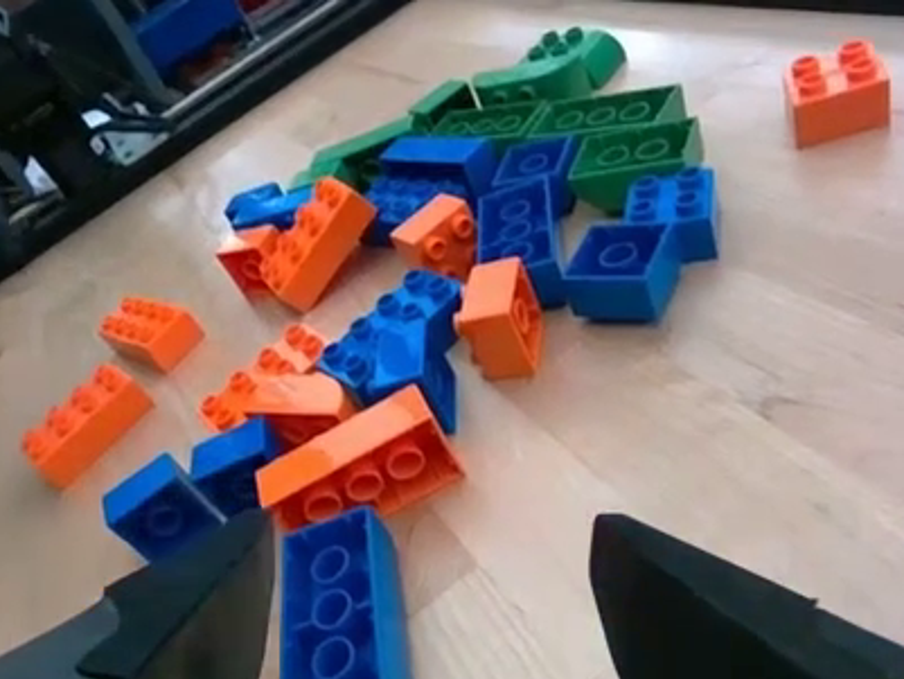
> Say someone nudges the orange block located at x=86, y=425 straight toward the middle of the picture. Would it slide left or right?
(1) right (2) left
(1)
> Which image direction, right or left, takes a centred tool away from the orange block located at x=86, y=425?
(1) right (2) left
(1)
